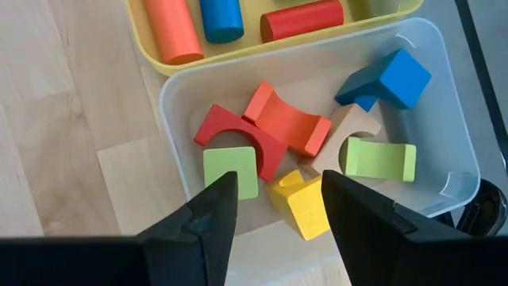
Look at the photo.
Prompt: If the photo were flipped upside down, which of the yellow block at [295, 195] or the big blue block at [392, 80] would end up nearer the bottom edge?
A. the big blue block
B. the yellow block
Response: A. the big blue block

Prompt: When the big blue block at [392, 80] is spotted before the yellow block at [295, 195] during a straight side-to-side glance across the photo, toward which side, right or left, is the glance moving?
A. left
B. right
Response: A. left

Prompt: From the camera's view, would pushing the big blue block at [392, 80] on its left side make it slide toward the yellow block at [295, 195]?
A. no
B. yes
Response: A. no

